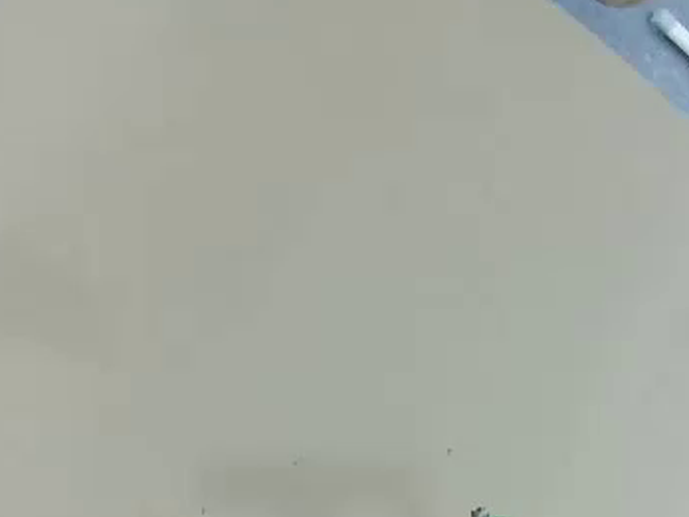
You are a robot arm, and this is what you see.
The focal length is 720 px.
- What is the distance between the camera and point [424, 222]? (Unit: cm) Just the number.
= 30.8
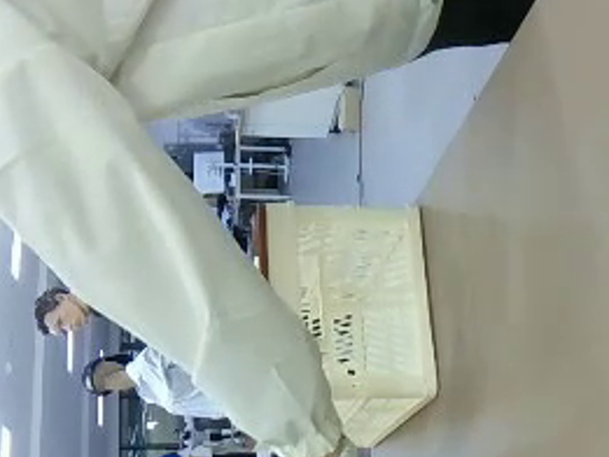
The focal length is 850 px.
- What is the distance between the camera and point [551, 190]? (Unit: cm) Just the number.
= 69.0
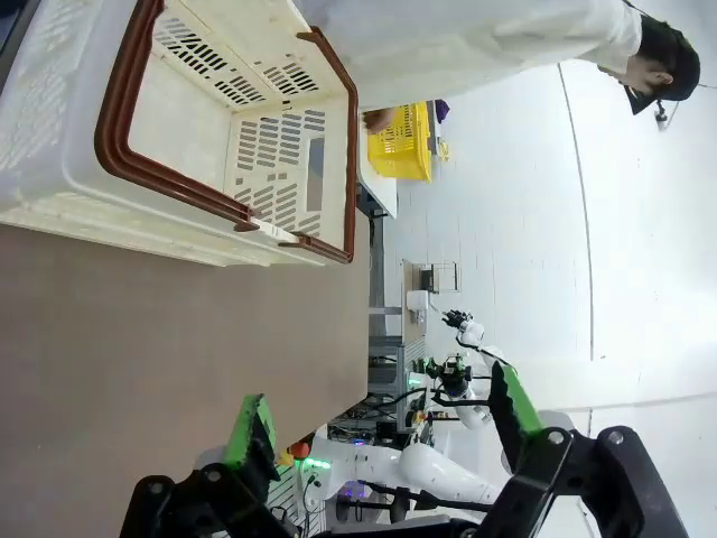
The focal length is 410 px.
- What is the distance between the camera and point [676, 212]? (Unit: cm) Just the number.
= 358.3
